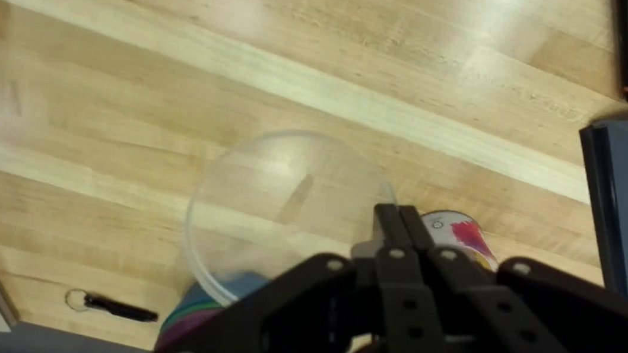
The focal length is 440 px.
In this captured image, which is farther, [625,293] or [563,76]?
[625,293]

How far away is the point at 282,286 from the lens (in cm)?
10.8

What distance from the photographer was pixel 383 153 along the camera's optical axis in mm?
324

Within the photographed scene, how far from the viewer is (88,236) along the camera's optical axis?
36.8cm

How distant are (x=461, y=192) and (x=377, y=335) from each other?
0.843 ft

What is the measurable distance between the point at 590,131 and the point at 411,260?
0.846ft

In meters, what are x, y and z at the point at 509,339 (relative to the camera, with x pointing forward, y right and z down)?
(0.084, 0.038, 0.032)

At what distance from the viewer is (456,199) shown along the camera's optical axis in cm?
34.4

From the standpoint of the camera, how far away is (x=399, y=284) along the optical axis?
103 millimetres

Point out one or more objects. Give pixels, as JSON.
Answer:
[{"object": "lid", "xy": [287, 203]}]

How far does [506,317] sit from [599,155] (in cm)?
28.5

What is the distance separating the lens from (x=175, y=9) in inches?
10.74

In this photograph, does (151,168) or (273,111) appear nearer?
(273,111)

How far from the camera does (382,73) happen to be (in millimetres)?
293

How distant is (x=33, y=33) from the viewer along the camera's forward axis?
0.923 ft

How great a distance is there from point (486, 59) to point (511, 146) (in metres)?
0.071

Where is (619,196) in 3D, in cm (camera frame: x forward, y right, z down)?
(33.1, 23.5, 1.6)

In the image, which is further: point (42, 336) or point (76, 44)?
point (42, 336)
